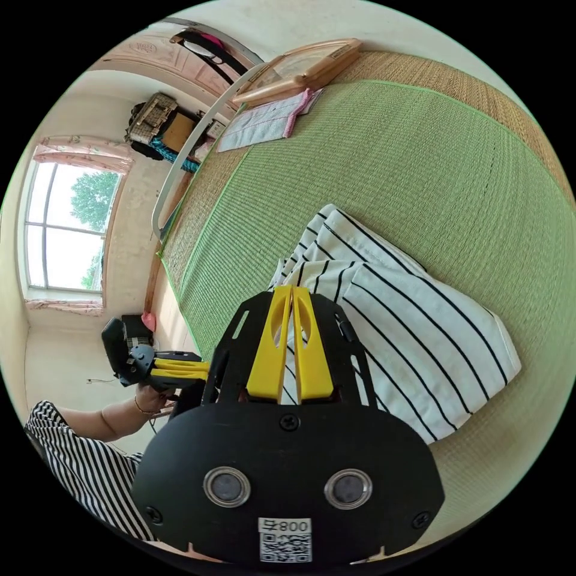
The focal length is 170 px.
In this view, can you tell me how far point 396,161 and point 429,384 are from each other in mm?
295

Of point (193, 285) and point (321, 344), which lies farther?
point (193, 285)

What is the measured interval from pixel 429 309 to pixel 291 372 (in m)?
0.19

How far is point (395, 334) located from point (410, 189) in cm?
18.6

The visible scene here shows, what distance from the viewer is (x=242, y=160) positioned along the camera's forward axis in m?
0.36

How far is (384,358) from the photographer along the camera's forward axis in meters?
0.17

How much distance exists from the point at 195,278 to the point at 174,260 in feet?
0.72

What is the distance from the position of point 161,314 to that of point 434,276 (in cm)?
334.8

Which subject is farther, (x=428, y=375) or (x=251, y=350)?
(x=428, y=375)

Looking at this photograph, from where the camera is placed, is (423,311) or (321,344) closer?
(321,344)

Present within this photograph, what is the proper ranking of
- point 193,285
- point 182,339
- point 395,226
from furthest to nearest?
point 182,339
point 193,285
point 395,226

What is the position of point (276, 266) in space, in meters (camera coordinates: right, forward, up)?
(-0.023, 0.279, 0.045)

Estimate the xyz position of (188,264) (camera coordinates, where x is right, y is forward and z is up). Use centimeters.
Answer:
(-32.0, 46.5, 8.9)

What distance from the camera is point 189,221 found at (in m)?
0.50

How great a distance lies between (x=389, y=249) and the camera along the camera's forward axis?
0.17 metres

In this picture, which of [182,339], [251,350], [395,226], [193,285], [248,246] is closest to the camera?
[251,350]

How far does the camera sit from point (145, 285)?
2.53 metres

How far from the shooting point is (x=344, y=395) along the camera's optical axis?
0.06m

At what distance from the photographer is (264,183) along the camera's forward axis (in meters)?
0.31

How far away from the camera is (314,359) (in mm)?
72

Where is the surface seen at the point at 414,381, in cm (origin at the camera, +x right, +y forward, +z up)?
(14.2, 14.7, -10.2)

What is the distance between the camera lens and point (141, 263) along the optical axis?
227.6cm

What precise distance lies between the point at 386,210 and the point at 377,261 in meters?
0.07
